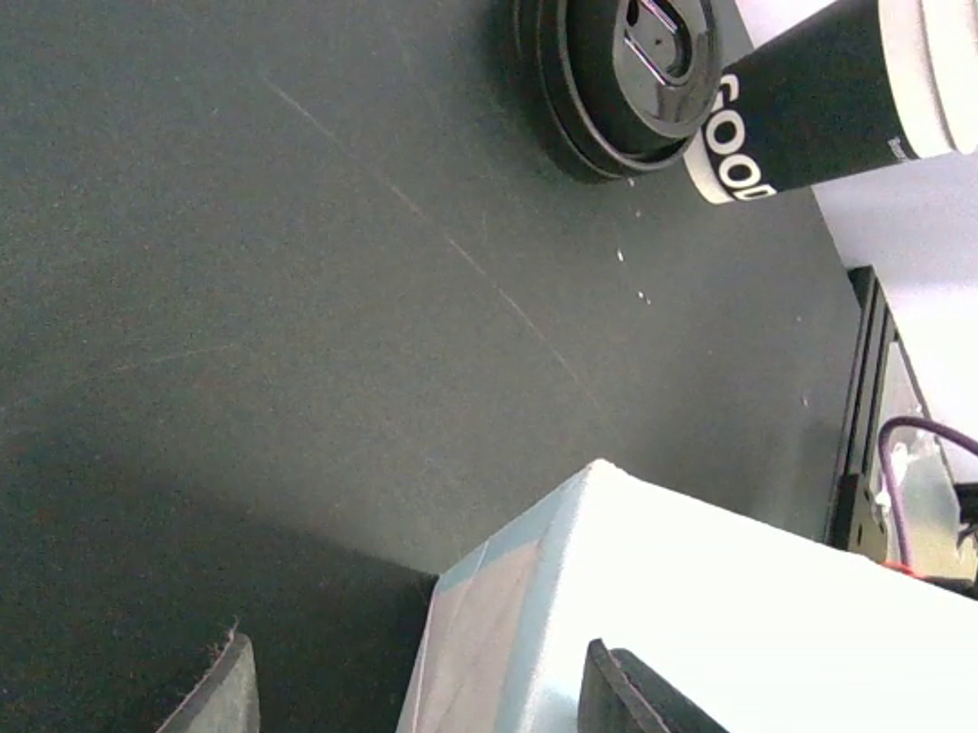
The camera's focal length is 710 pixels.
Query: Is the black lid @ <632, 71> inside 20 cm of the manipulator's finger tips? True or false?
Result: false
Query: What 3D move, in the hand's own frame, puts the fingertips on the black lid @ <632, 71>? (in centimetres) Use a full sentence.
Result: The hand-frame displacement from the fingertips to the black lid @ <632, 71> is 7.3 cm to the right, 8.1 cm up and 20.9 cm forward.
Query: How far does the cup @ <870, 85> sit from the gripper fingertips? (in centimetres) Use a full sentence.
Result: The cup @ <870, 85> lies roughly 32.9 cm from the fingertips.
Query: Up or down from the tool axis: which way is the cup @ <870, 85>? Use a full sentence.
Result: To aim directly at the cup @ <870, 85>, the end effector must shift, in its own frame, up.
